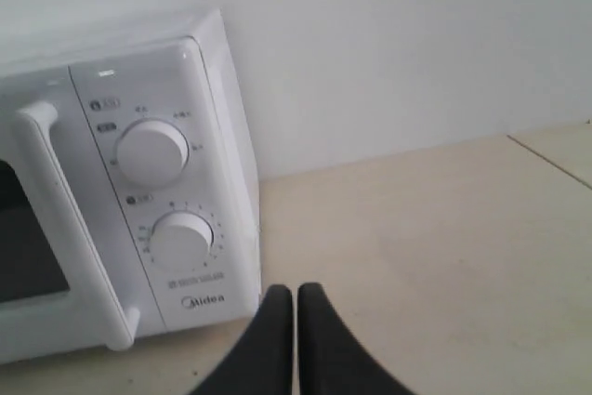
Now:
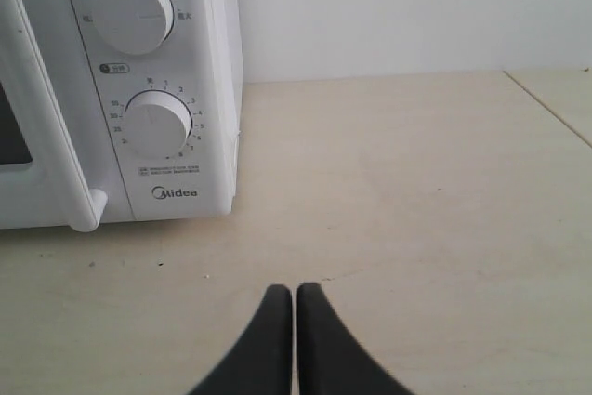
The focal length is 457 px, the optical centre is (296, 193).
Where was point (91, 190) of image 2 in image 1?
[124, 308]
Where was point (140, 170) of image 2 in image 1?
[169, 284]
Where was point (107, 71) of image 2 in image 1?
[133, 202]
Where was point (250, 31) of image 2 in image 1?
[260, 133]
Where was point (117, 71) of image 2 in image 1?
[142, 200]
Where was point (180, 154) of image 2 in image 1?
[205, 264]
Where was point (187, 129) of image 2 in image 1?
[208, 241]
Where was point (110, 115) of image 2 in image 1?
[138, 239]
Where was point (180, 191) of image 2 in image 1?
[208, 298]
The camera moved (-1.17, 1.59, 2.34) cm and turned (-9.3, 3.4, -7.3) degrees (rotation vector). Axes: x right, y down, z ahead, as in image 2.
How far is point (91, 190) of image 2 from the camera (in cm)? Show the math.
In image 1: (124, 308)
Lens distortion: small
With the camera's turn undone = (124, 308) rotated by (9.3, -3.4, 7.3) degrees = (88, 209)
Parallax in y = 209 - 190 = 19 px
Pixels from centre = 209 - 193 = 16 px
Depth = (focal length * move down - pixels from centre * move ahead) / parallax = (457 * 1.59 - 16 * 2.34) / 19 = (726.63 - 37.44) / 19 = 689.19 / 19 = 36.3 cm
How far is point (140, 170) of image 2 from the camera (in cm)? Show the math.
In image 1: (169, 284)
Lens distortion: small
With the camera's turn undone = (169, 284) rotated by (9.3, -3.4, 7.3) degrees = (136, 191)
Parallax in y = 191 - 170 = 21 px
Pixels from centre = 191 - 193 = -2 px
Depth = (focal length * move down - pixels from centre * move ahead) / parallax = (457 * 1.59 - (-2) * 2.34) / 21 = (726.63 - (-4.68)) / 21 = 731.31 / 21 = 34.8 cm
